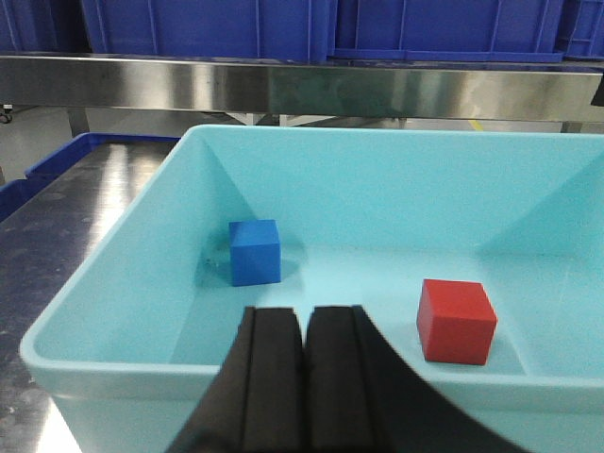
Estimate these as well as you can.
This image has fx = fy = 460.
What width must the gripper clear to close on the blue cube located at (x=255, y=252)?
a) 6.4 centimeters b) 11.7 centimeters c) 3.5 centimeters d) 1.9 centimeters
c
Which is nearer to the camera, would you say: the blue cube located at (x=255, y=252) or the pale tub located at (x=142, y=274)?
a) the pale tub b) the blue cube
a
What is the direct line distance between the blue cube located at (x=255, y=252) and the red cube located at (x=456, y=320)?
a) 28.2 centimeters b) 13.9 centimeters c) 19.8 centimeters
b
